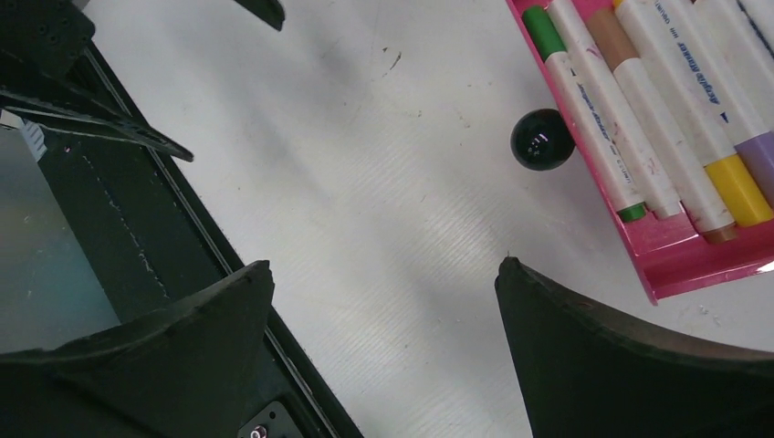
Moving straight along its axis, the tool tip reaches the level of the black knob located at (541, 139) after 0.07 metres.
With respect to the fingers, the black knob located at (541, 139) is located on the right.
